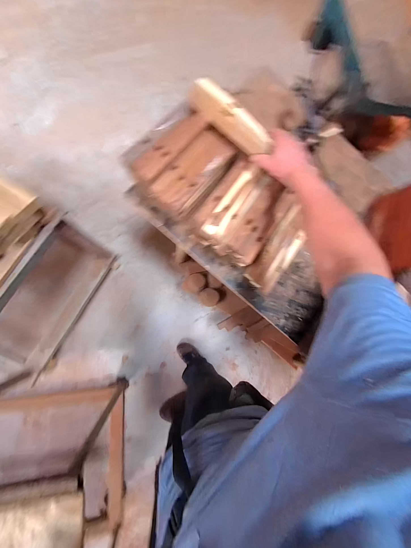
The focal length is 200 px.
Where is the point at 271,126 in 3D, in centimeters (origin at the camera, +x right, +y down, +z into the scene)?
(25.6, -56.7, 75.1)

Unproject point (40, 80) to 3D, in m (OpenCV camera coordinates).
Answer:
(-1.170, -1.373, 1.385)

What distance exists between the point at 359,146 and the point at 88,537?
2.555 metres

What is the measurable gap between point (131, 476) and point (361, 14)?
2.506 m

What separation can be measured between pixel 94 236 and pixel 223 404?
1.210 meters

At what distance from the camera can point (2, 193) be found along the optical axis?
451 millimetres

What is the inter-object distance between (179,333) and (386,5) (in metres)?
1.823

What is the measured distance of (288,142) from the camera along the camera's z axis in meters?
0.420

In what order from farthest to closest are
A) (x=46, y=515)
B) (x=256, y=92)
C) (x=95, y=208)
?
(x=95, y=208) > (x=256, y=92) > (x=46, y=515)

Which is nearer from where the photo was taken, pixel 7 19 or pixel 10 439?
pixel 10 439

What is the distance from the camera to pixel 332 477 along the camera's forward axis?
16.0 centimetres

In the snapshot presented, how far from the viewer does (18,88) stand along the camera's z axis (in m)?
1.366

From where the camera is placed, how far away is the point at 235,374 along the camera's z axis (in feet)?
4.047

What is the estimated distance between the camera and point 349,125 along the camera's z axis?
3.397 ft

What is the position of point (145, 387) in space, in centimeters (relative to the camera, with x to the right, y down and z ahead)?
(-35.7, 67.6, 116.2)

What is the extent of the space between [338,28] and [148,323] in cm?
167.8

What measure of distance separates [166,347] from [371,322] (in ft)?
3.883

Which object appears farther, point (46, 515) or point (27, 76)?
point (27, 76)

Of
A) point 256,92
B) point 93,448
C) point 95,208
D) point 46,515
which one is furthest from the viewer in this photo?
point 95,208

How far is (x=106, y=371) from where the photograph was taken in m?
1.126

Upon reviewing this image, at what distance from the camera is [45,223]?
21.43 inches

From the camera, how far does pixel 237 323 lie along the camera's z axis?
108.4 centimetres

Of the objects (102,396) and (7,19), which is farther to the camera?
(7,19)
